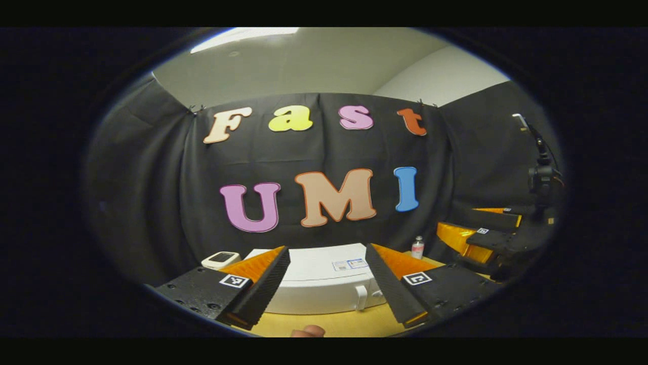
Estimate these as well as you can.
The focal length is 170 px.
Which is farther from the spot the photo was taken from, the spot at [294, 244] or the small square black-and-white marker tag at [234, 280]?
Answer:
spot at [294, 244]
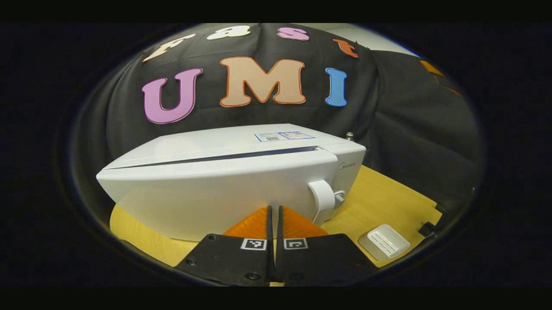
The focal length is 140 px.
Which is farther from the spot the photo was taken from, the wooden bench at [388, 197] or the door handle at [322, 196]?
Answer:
wooden bench
